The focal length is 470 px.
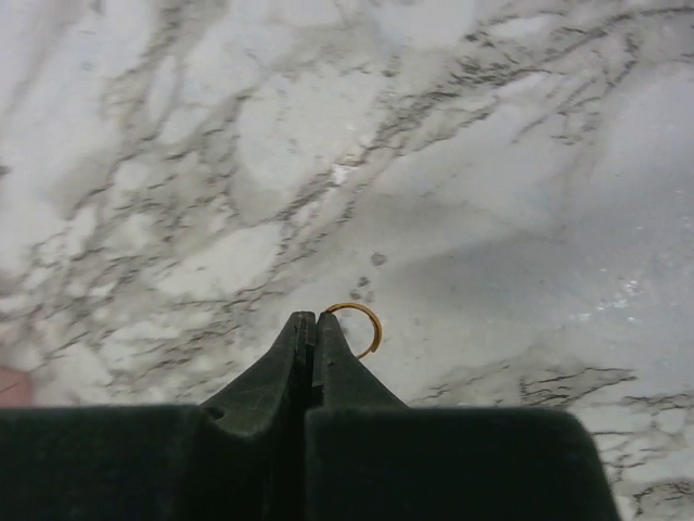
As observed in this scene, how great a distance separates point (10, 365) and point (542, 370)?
304 mm

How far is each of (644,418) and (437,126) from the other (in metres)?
0.131

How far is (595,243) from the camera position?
164 millimetres

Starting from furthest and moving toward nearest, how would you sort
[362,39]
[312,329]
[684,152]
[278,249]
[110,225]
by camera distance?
[110,225], [278,249], [362,39], [684,152], [312,329]

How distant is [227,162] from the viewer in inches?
7.97

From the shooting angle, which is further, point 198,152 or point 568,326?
point 198,152

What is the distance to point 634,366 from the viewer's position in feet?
0.556

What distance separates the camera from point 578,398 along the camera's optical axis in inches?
7.03

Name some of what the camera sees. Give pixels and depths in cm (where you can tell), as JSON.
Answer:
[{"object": "veined white marble counter", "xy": [524, 163], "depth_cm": 16.5}, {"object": "thin gold wire ring", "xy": [374, 321]}]

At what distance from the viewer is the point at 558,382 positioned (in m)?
0.179

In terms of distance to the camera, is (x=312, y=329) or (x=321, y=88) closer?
(x=312, y=329)

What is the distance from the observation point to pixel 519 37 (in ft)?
0.514

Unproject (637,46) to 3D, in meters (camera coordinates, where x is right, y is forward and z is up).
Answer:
(0.090, 0.147, 0.067)

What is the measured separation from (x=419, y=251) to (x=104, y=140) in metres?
0.158

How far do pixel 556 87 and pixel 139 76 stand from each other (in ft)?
0.561

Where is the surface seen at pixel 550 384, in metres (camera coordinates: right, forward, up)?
(0.078, 0.181, -0.048)

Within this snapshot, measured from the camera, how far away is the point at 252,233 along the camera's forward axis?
20.7 cm

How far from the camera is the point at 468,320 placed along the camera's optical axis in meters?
0.185
